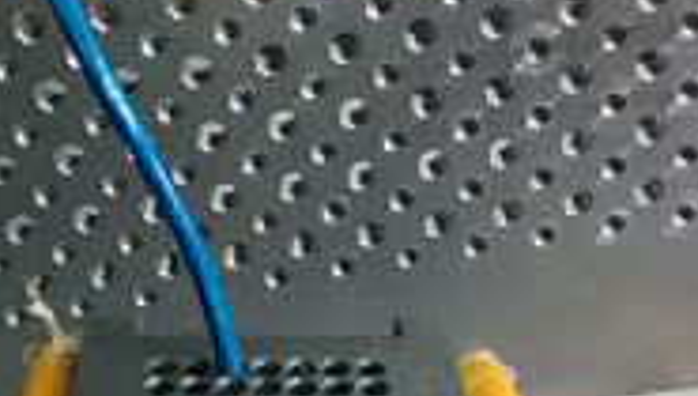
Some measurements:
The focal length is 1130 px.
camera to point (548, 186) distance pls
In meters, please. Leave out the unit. 0.331
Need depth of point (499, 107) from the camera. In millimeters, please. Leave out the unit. 316
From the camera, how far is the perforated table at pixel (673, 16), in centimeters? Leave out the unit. 30.8
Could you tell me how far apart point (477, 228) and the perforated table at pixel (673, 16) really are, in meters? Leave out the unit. 0.079
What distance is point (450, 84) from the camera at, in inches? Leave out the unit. 12.2
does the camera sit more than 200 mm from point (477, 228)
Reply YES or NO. YES
